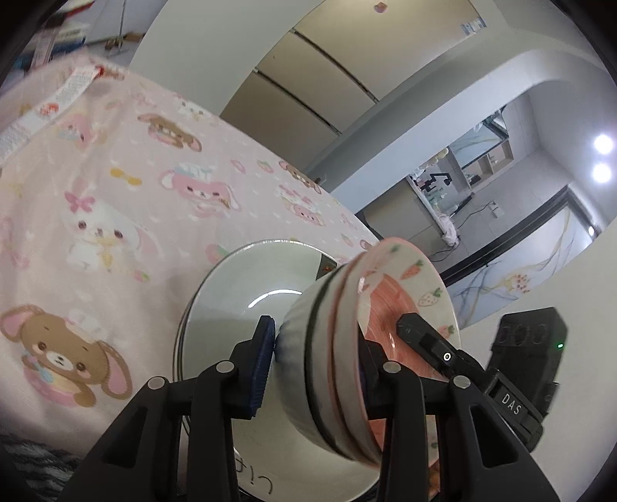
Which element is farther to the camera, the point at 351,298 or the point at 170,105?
the point at 170,105

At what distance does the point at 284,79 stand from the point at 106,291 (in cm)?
105.5

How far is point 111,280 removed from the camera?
120 millimetres

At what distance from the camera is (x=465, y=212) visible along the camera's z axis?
182.6cm

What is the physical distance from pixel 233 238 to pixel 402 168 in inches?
50.73

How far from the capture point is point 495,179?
5.367ft

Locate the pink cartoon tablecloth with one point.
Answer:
(96, 185)

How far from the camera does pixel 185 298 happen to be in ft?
0.522

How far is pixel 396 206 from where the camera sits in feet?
4.714

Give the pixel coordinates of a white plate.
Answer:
(247, 294)

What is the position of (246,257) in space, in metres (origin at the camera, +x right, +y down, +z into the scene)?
(-0.043, -0.002, 0.161)

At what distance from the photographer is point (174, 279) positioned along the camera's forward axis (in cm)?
15.9

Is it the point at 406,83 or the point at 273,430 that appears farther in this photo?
the point at 406,83

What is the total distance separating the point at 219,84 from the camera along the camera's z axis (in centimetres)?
89.4

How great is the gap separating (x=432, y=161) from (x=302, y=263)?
1.428 meters

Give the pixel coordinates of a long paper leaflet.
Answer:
(46, 108)

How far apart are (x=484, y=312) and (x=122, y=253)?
211.2cm

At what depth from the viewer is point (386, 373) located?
0.072 meters

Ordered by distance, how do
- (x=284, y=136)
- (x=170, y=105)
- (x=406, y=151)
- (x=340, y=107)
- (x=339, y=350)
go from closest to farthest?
1. (x=339, y=350)
2. (x=170, y=105)
3. (x=340, y=107)
4. (x=284, y=136)
5. (x=406, y=151)

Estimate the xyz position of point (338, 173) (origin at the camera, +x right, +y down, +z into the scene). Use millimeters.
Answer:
(187, -543, 1406)
